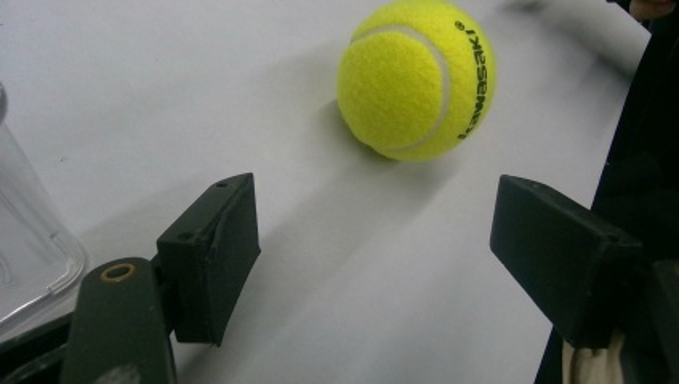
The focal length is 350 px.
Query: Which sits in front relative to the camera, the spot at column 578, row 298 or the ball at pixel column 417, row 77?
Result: The spot at column 578, row 298.
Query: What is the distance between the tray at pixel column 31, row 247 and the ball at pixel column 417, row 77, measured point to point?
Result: Approx. 136 millimetres.
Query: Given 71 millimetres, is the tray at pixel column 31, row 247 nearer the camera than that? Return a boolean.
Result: False
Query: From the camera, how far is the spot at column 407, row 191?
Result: Approx. 169 millimetres.
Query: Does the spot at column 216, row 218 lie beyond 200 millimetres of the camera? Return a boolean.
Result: False
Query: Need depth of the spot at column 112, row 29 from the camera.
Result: Approx. 151 millimetres.
